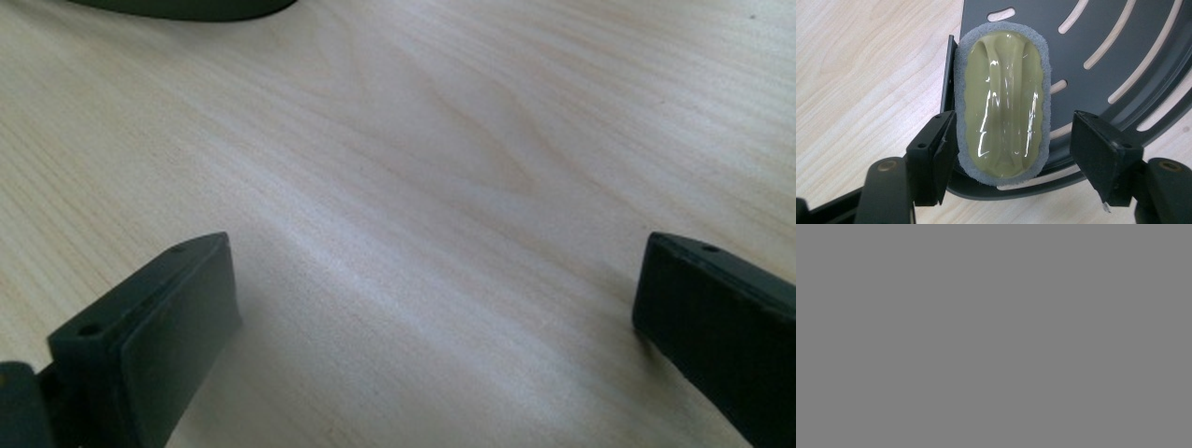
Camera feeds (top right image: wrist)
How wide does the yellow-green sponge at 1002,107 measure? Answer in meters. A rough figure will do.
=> about 0.08 m
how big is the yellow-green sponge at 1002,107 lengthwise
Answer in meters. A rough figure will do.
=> about 0.13 m
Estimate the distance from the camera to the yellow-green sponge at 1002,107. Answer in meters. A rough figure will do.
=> about 0.15 m
